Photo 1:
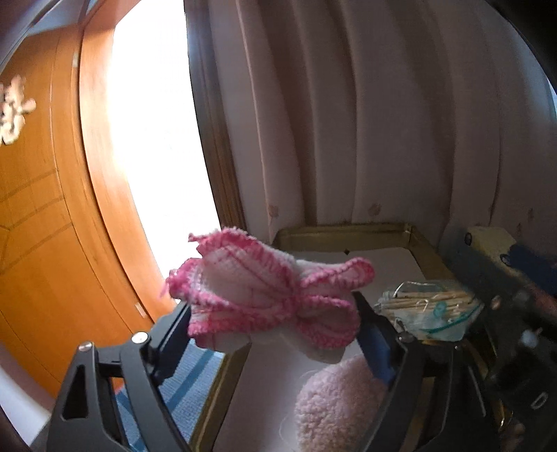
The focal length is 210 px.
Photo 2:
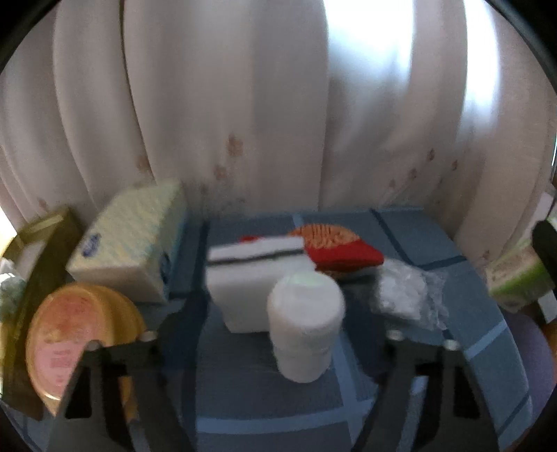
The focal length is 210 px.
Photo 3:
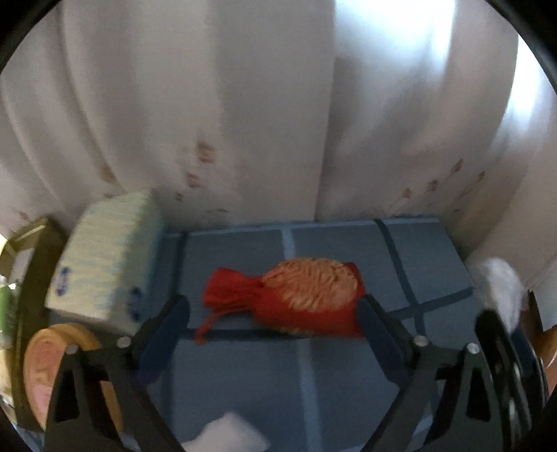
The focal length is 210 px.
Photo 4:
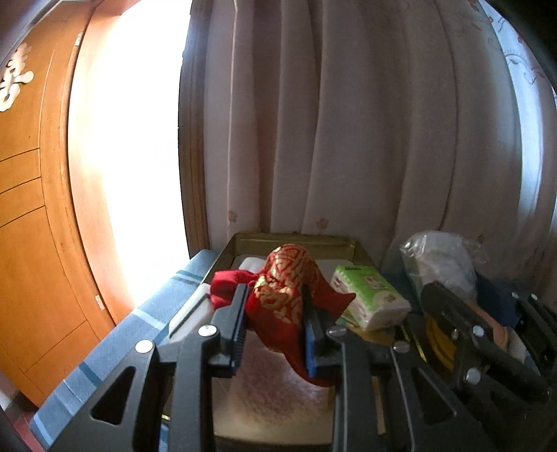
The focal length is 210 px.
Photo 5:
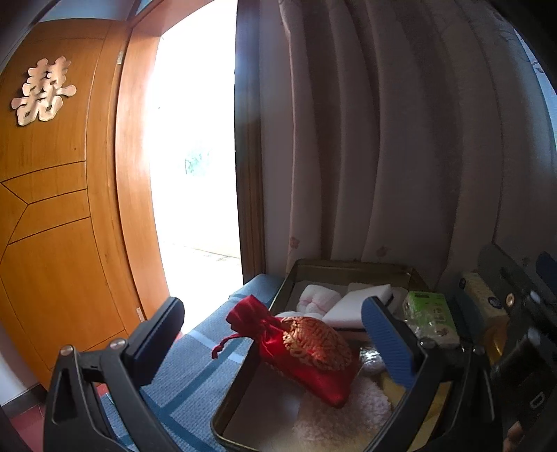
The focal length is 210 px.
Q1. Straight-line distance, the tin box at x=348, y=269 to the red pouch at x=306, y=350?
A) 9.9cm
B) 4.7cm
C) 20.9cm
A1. C)

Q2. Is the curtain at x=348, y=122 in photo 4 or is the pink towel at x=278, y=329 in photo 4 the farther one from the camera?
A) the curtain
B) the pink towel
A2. A)

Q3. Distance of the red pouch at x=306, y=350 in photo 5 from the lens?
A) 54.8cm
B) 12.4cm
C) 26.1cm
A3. B)

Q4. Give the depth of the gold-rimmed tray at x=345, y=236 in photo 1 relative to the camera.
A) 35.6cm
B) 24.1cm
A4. B)

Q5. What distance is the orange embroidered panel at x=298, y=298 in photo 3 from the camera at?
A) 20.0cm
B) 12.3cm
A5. B)

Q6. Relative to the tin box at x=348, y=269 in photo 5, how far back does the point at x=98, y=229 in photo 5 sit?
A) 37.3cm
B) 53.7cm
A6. A)

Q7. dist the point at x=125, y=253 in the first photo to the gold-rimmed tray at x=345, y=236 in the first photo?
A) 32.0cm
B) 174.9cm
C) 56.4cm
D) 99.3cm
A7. D)

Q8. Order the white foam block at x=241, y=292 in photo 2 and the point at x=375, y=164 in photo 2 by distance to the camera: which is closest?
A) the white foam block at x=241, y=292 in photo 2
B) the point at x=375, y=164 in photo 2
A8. A)

